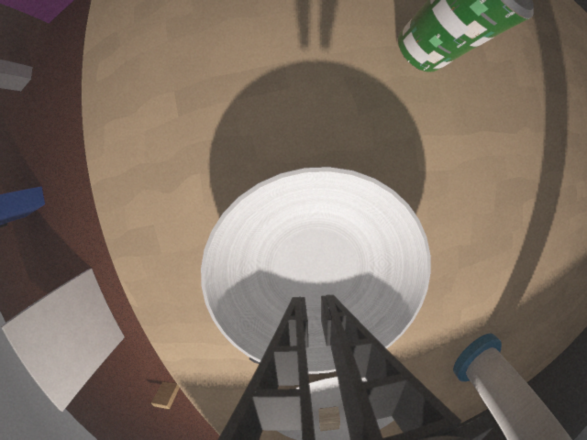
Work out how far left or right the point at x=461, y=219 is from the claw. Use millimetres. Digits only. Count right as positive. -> 170
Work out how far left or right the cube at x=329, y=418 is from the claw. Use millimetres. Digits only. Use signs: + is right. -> 41
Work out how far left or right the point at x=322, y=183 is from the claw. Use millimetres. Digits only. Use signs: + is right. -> 12
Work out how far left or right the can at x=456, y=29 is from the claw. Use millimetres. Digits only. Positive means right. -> 100
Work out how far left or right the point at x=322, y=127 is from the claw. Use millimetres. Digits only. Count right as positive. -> 16
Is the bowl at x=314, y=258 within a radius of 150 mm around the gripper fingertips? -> yes
